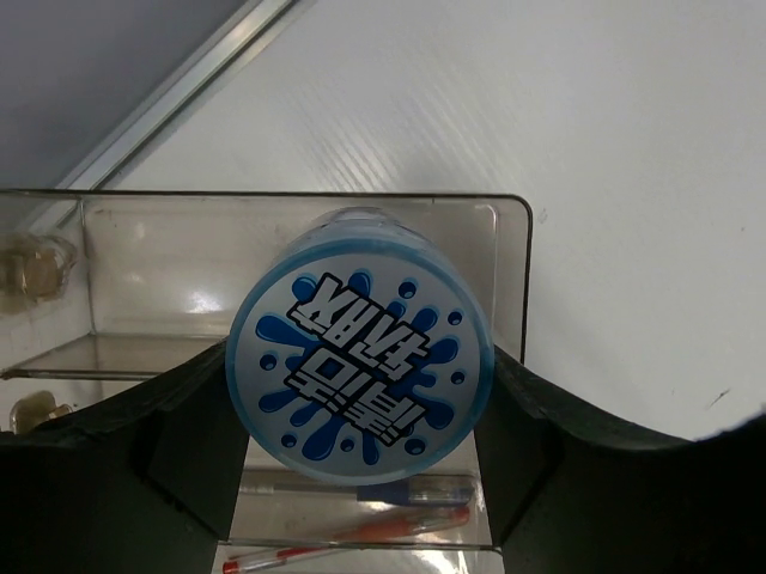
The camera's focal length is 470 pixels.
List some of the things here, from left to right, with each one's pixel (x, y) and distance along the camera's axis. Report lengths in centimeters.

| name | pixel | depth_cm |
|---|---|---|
| clear glass bottle | [34, 269] | 21.6 |
| clear plastic organizer tray | [156, 280] | 25.3 |
| blue pen | [418, 490] | 26.6 |
| red pen | [435, 519] | 26.9 |

